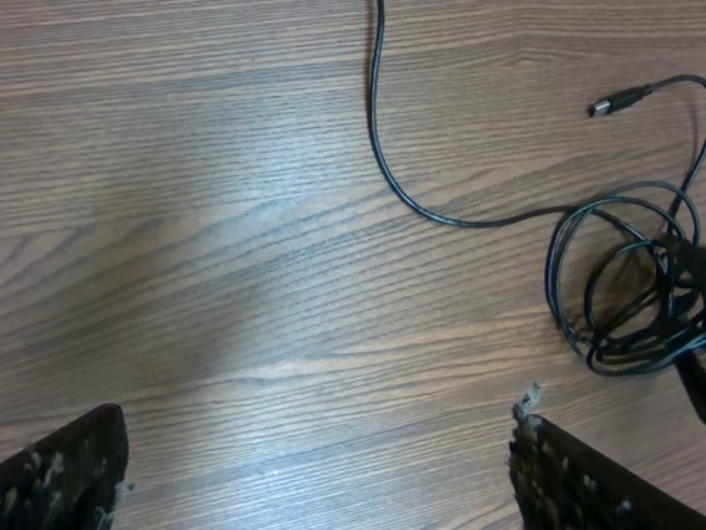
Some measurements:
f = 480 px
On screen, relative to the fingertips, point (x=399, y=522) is lower.
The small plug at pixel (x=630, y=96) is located 0.435 metres from the end effector's fingertips.
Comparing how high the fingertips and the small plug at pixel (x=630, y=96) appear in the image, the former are lower.
